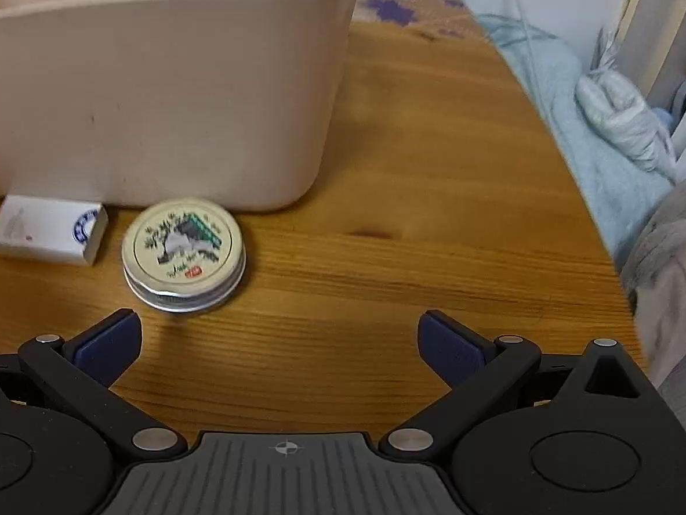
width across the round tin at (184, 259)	2.0in
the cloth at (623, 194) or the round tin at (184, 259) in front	the round tin
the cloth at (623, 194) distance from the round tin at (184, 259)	18.6in
